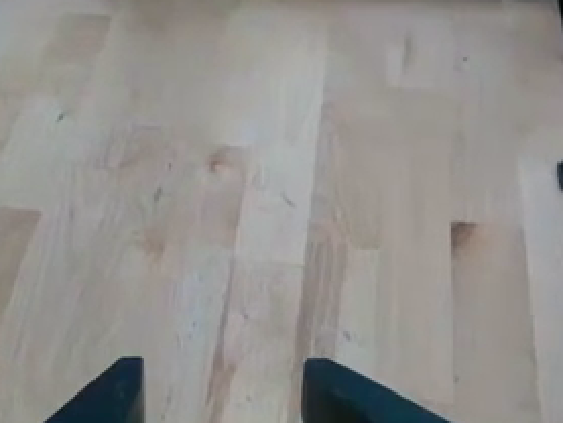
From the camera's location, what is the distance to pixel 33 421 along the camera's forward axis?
36.0 centimetres

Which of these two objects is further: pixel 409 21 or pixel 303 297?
pixel 409 21

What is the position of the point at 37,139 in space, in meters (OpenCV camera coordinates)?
(-0.188, -0.056, 0.490)

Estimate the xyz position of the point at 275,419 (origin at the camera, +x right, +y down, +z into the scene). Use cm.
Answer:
(-0.4, 11.9, 37.4)

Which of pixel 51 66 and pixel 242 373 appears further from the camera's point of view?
pixel 51 66

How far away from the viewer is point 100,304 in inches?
16.13

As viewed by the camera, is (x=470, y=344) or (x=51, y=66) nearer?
(x=470, y=344)

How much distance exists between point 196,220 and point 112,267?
0.067 m

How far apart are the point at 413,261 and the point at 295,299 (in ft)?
0.271

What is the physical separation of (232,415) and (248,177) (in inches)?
6.96

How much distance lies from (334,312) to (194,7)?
12.46 inches

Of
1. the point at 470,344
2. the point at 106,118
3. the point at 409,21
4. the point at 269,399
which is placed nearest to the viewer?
the point at 269,399

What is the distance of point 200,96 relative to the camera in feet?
1.725

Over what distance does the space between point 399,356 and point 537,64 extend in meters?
0.287

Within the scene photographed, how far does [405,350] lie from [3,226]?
280 millimetres

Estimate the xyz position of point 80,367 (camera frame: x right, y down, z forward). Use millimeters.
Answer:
(-122, 95, 382)

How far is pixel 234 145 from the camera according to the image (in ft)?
1.631

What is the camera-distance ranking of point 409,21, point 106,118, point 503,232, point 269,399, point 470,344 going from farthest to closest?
1. point 409,21
2. point 106,118
3. point 503,232
4. point 470,344
5. point 269,399

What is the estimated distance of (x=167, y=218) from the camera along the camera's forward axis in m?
0.454

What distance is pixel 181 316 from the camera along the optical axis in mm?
410

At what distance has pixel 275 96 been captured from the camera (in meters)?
0.530

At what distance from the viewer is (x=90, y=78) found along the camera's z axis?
53.0 centimetres

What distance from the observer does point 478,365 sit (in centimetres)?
40.6
